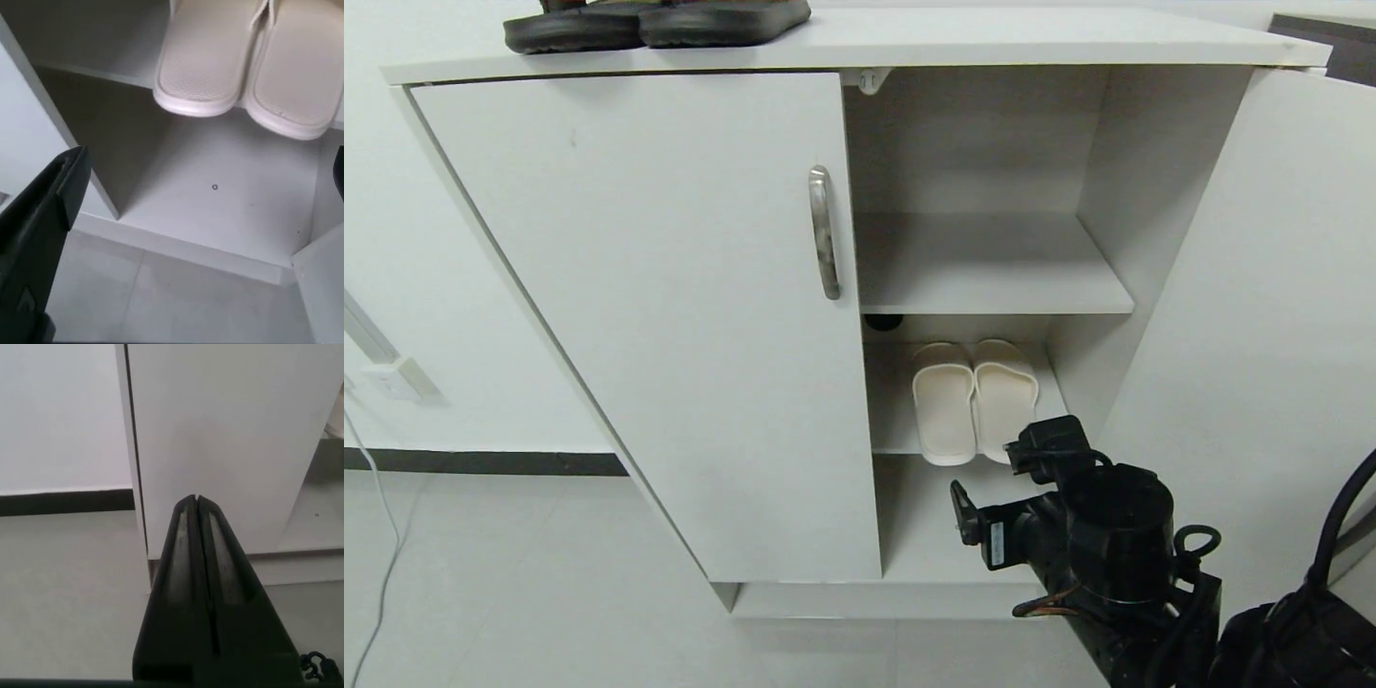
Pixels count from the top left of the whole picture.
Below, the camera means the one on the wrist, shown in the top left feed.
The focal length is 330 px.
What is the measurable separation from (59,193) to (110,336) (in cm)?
45.3

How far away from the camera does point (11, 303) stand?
72mm

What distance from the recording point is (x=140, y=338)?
1.596ft

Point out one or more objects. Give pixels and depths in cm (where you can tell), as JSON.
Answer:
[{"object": "bottom compartment floor", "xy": [214, 194]}, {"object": "cream slippers", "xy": [263, 52], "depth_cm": 23.8}]

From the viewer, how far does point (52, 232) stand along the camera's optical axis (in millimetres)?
96

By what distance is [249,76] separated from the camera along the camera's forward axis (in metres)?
0.24

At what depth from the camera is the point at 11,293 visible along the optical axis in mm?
72

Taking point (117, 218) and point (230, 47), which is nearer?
point (230, 47)

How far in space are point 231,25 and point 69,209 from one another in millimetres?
209

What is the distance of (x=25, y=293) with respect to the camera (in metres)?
0.08

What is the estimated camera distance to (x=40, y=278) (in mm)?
89

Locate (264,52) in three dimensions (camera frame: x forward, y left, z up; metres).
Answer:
(0.237, -0.068, 0.087)

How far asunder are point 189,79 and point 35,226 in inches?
7.19

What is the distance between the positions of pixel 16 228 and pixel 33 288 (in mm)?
16

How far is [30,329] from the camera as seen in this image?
0.203 feet

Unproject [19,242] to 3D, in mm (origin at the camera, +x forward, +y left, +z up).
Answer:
(79, 36, -17)

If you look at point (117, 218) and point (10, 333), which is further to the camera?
point (117, 218)
